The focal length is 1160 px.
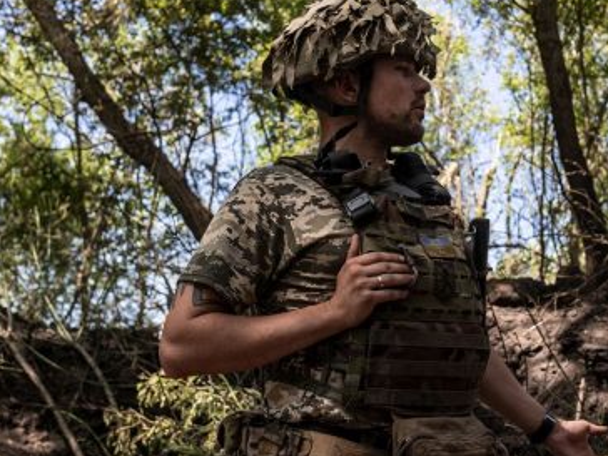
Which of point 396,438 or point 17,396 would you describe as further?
point 17,396

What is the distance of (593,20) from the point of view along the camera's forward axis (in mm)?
9100

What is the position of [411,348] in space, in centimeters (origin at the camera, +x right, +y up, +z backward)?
(22, -25, -240)

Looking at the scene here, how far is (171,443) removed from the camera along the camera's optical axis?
17.0ft

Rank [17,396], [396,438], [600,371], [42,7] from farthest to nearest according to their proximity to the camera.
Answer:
[42,7], [17,396], [600,371], [396,438]

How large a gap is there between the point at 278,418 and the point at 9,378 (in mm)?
5006

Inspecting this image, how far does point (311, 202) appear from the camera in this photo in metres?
2.50

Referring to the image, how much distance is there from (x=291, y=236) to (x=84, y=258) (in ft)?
16.8

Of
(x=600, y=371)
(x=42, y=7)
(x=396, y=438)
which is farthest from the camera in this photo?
(x=42, y=7)

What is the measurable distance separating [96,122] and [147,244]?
272 cm

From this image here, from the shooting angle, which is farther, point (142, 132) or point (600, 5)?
point (600, 5)

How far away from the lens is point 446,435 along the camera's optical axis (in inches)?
93.7

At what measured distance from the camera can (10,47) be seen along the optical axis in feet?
41.1

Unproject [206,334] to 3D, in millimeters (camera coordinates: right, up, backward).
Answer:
(-193, -213, -2329)

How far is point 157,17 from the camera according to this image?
9.12 metres

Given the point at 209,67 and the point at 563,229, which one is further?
the point at 209,67

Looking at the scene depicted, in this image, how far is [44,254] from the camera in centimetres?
734

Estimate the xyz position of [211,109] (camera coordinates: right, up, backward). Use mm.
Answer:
(-699, 900, -8887)

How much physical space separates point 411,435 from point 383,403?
0.10 m

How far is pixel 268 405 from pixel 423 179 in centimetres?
66

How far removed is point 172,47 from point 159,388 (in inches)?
158

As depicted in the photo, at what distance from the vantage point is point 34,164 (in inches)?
397

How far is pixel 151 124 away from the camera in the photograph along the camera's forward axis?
8807 millimetres
